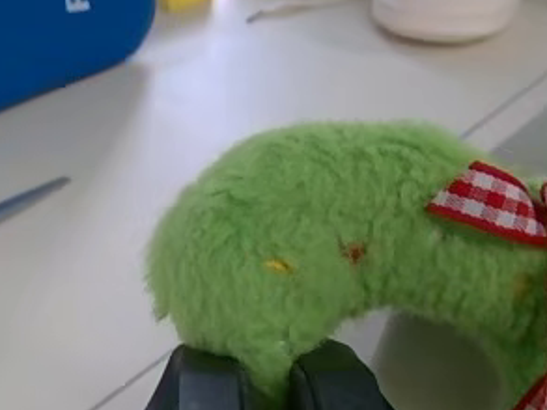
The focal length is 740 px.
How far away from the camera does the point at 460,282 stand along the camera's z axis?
0.10 meters

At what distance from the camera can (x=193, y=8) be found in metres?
0.63

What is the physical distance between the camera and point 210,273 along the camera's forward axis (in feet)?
0.28

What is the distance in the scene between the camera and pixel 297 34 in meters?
0.57

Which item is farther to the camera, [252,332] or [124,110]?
[124,110]

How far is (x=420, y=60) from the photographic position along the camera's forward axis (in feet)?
1.73

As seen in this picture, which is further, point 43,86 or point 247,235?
point 43,86

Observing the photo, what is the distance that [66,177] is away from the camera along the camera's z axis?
40.8 centimetres

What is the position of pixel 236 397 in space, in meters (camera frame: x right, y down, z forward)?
(-0.004, 0.020, 0.076)

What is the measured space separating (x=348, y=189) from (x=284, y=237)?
11 mm

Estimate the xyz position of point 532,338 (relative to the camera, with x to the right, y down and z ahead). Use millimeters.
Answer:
(33, 17, 96)

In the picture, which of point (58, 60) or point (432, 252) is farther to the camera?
point (58, 60)

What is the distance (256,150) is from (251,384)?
1.13 inches

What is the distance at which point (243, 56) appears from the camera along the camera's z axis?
1.778 feet

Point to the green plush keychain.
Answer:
[428,334]

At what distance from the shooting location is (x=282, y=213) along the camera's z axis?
89mm

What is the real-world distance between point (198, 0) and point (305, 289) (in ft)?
1.91
